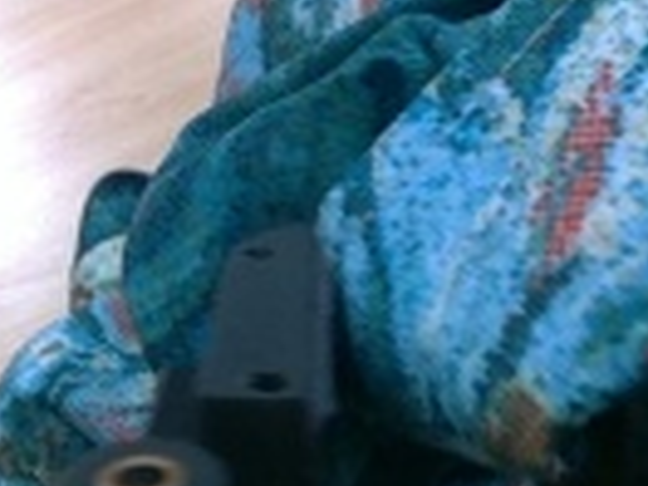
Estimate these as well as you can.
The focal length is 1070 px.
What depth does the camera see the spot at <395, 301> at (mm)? ~91 millimeters
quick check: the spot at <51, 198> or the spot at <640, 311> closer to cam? the spot at <640, 311>
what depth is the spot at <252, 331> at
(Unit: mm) ~86 millimeters
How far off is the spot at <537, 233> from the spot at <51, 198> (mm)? ~272 millimeters
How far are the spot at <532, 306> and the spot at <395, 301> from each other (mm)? ~15 millimeters
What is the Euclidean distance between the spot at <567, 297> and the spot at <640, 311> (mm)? ~6 millimeters
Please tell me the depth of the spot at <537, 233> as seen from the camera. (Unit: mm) ~81 millimeters
